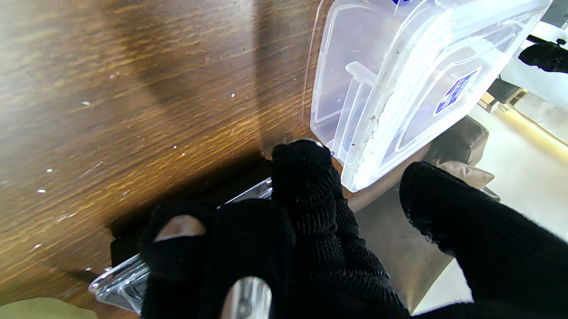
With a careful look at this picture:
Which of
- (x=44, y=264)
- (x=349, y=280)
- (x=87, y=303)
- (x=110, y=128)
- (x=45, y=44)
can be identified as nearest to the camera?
(x=349, y=280)

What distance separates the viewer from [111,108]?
110mm

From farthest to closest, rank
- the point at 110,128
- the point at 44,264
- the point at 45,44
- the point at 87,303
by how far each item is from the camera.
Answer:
1. the point at 87,303
2. the point at 44,264
3. the point at 110,128
4. the point at 45,44

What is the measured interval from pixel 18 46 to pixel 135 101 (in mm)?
41

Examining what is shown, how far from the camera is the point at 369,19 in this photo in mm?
142

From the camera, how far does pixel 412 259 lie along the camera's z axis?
461mm

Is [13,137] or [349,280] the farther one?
[13,137]

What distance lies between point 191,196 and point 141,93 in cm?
9.4

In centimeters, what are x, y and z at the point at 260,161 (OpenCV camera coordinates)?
(-2.5, 0.4, 21.4)

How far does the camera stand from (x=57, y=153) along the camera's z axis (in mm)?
108

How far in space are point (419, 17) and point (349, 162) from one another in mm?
100

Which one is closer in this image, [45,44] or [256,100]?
[45,44]

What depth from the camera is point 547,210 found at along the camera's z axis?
54.3 centimetres

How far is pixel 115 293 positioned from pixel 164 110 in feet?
0.36

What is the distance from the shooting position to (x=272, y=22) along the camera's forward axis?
0.437 ft

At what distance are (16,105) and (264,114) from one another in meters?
0.12

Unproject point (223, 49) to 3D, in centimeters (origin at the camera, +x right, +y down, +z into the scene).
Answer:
(-3.5, -5.6, 12.6)

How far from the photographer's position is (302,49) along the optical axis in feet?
0.53

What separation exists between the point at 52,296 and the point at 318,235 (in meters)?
0.21

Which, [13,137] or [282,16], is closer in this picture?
[13,137]

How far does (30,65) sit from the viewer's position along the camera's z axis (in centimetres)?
8.4

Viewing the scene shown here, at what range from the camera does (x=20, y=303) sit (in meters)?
0.15

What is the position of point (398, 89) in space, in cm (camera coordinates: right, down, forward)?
(6.2, -3.8, 13.7)
